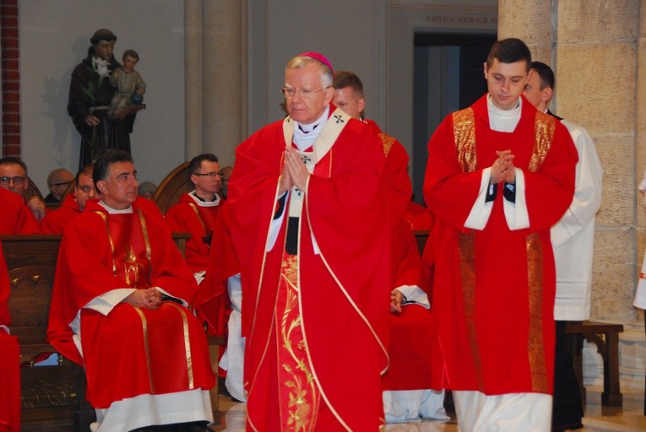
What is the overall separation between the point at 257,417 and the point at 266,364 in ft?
0.79

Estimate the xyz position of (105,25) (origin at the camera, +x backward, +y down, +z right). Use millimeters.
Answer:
(-22150, -2106, -2409)

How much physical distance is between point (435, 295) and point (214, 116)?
1221cm

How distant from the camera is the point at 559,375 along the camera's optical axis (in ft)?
35.3

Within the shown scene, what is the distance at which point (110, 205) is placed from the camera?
11910 millimetres

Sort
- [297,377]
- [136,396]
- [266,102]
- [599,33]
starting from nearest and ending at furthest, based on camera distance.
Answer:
[297,377]
[136,396]
[599,33]
[266,102]

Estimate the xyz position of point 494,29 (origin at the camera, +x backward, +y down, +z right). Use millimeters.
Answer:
(-24808, -2316, 2123)

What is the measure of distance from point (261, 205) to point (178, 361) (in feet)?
8.29

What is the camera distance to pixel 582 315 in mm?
10338

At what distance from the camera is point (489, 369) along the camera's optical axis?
9.30m

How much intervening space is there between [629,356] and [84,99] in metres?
9.25

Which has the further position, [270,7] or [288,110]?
[270,7]

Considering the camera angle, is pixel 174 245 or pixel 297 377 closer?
pixel 297 377

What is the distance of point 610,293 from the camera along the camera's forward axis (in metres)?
13.4

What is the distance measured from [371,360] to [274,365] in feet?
1.41

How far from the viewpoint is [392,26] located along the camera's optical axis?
79.5 ft

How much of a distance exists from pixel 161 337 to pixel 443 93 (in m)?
19.5

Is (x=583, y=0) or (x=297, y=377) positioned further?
(x=583, y=0)

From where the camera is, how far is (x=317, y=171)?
29.0ft

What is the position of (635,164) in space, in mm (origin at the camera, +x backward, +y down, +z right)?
(-13385, -341, 2088)

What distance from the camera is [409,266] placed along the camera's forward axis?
1201 centimetres

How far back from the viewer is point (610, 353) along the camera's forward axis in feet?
41.7

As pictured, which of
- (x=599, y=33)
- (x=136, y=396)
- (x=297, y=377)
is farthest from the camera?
(x=599, y=33)
